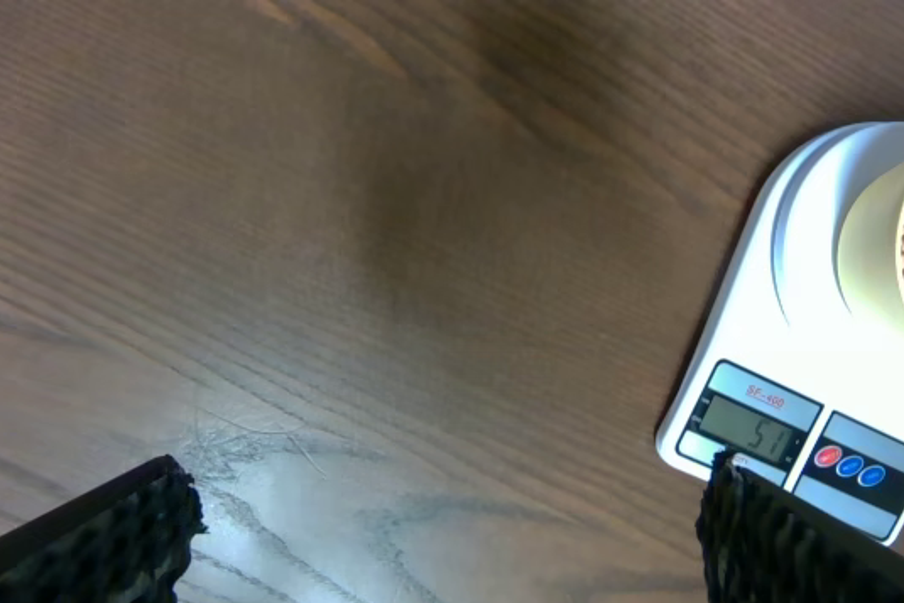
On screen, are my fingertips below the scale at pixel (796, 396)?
Yes.
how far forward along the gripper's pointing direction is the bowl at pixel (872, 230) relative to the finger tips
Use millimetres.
164
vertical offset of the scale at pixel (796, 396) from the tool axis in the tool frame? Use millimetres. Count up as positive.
-96
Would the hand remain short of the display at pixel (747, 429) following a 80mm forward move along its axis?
Yes.
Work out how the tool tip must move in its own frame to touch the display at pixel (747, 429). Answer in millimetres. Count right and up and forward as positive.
154, -111, 156
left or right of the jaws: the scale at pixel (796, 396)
right
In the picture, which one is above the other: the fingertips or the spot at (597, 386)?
The spot at (597, 386).
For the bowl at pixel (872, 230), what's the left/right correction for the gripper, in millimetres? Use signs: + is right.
189
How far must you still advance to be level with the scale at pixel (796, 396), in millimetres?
165
